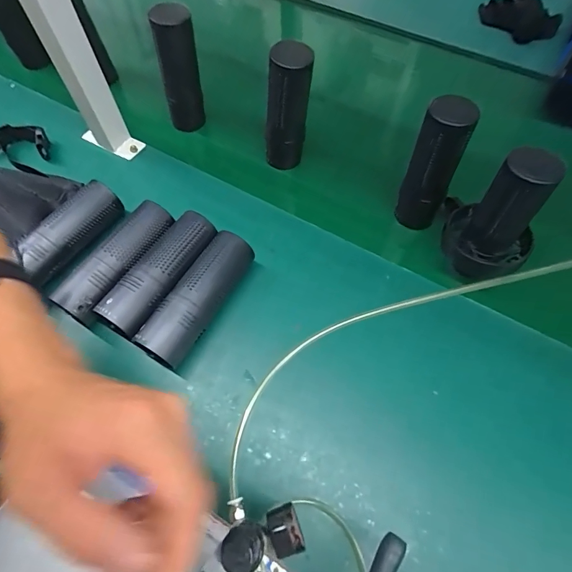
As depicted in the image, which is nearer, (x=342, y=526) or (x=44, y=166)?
(x=342, y=526)

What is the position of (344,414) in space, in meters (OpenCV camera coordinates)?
(0.063, 0.139, 0.412)

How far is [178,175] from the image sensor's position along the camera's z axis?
561 mm

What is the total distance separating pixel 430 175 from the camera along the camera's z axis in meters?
0.459

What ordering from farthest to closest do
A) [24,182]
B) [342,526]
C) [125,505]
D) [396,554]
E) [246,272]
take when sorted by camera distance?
[24,182] → [246,272] → [342,526] → [396,554] → [125,505]

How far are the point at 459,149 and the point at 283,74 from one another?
0.224 metres

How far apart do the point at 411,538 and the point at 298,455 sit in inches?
4.98

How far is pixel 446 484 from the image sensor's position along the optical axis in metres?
0.390

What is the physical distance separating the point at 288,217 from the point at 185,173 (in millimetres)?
171

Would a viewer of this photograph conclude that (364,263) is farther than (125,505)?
Yes

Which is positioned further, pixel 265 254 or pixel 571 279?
pixel 571 279

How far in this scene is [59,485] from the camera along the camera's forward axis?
0.512 ft

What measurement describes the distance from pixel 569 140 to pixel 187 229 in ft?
2.264

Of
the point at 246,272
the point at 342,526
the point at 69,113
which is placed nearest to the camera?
the point at 342,526

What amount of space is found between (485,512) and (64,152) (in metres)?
0.726

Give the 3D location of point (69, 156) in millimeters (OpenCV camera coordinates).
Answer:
(-331, -198, 586)

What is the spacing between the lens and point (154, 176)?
56.9cm

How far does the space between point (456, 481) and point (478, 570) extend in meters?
0.076

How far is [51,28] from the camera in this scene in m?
0.430

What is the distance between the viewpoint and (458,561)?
36.2 centimetres

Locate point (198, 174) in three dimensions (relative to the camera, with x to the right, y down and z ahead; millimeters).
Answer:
(-129, -164, 564)

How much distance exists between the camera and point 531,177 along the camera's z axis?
370 millimetres

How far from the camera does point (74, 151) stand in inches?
23.31
